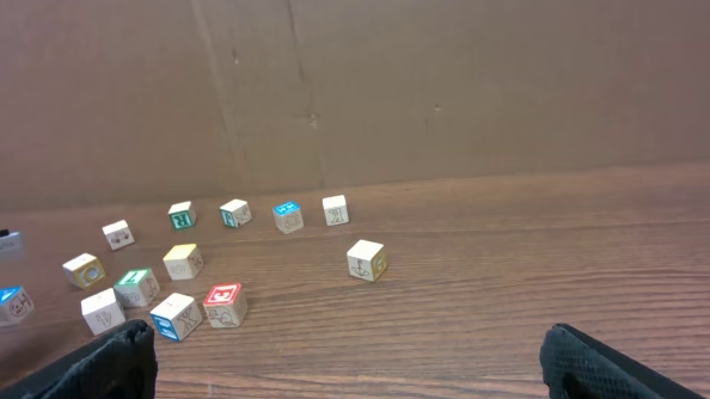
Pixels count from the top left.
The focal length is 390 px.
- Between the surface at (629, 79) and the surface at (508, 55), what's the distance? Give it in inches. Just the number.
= 6.6
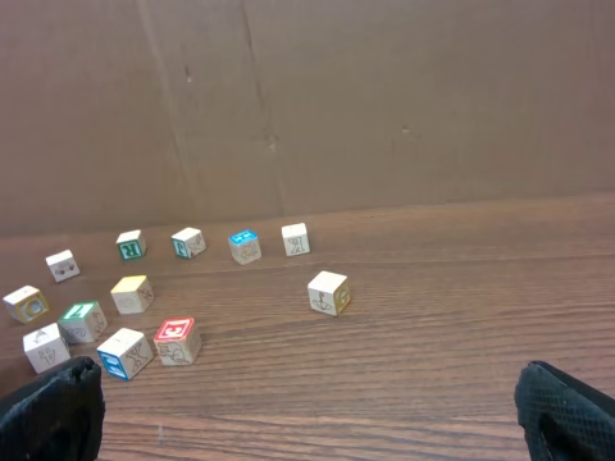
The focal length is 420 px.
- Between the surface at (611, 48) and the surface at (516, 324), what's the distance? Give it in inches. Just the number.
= 14.8
